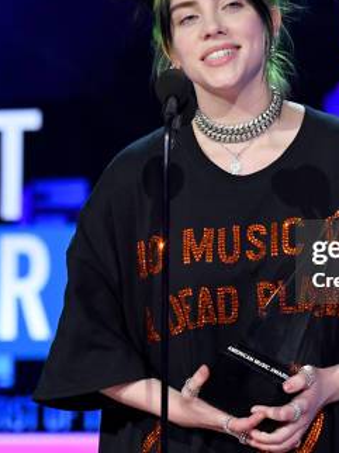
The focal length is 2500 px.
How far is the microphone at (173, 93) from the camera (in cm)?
423.8
